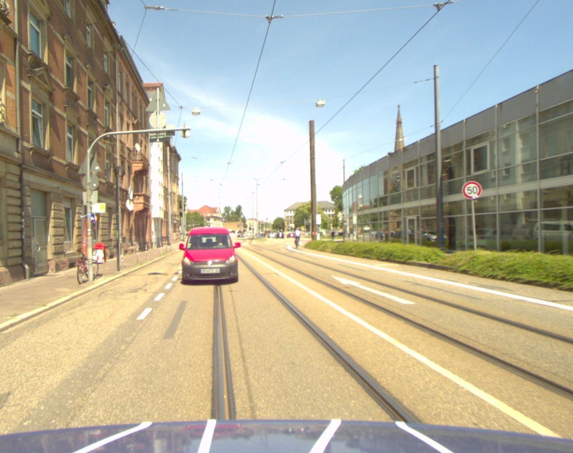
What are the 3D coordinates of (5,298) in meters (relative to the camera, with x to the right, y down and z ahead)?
(-7.43, 1.91, 8.39)

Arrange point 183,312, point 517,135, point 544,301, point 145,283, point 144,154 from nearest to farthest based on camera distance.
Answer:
point 183,312
point 544,301
point 145,283
point 517,135
point 144,154

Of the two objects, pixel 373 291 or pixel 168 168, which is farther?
pixel 168 168

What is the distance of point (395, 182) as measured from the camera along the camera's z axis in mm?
37217

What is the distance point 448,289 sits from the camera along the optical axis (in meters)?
10.9

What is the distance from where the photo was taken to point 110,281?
476 inches

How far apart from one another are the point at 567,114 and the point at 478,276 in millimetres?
8062

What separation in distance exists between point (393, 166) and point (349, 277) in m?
18.0

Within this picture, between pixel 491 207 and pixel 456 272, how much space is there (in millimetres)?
9589

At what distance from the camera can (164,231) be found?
45.5 m

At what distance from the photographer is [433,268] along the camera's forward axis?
15.1 meters

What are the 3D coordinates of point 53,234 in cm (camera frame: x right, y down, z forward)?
(-954, 31, 1346)

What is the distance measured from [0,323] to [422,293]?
967 cm

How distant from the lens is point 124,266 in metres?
17.8

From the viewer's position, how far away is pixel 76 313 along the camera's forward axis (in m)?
7.46

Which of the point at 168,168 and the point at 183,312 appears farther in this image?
the point at 168,168

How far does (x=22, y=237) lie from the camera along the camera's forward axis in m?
10.9

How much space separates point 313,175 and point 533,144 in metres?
21.9

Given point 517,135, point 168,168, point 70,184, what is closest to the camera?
point 70,184

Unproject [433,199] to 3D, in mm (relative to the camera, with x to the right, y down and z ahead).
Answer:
(8393, -1555, 24368)

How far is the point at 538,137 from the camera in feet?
57.7

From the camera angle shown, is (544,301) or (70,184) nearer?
(544,301)

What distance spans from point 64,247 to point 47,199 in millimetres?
2421
